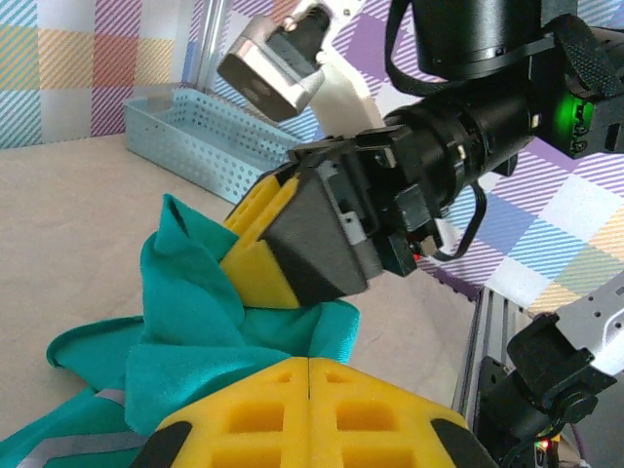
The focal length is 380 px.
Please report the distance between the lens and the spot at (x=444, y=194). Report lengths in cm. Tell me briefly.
19.6 cm.

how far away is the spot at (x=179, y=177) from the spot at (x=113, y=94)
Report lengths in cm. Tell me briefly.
Somewhere around 20.5 cm.

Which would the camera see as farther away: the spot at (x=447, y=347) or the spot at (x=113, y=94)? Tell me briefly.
The spot at (x=113, y=94).

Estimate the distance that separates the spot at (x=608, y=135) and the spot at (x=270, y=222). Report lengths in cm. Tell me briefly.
About 18.3 cm, straight-line.

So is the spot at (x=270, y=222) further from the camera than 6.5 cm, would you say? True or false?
true

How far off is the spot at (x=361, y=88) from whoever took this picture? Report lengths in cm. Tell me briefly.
17.9 cm or so.

